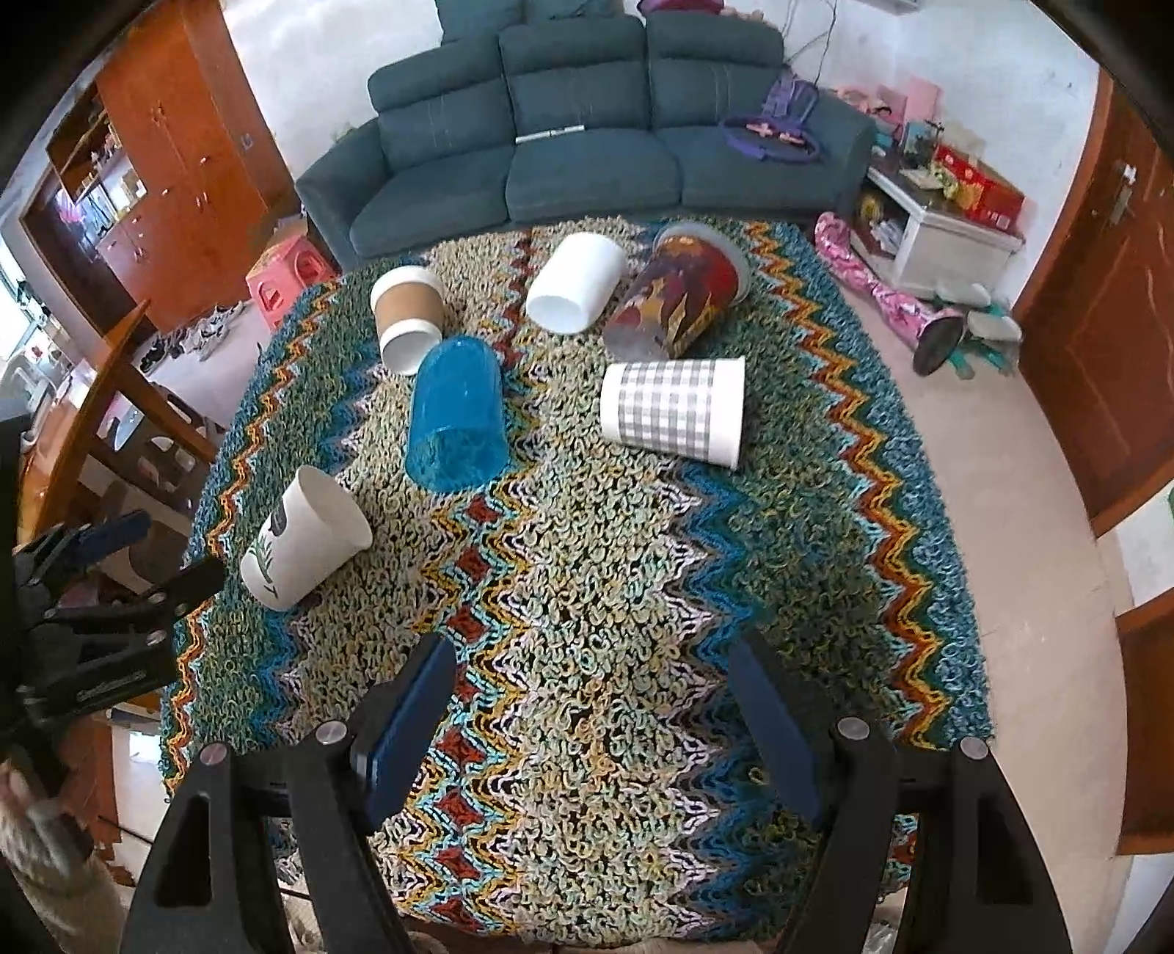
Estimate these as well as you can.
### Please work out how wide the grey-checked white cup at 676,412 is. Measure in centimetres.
About 5.5 cm across.

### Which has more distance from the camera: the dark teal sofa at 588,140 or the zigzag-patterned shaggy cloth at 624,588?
The dark teal sofa is further away.

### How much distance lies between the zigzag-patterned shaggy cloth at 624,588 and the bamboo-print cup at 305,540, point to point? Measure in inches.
About 7.5 in, straight-line.

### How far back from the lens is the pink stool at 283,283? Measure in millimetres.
Approximately 1310 mm.

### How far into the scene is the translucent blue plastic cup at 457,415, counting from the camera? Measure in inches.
Its depth is about 9.8 in.

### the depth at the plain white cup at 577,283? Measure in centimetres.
31.4 cm.

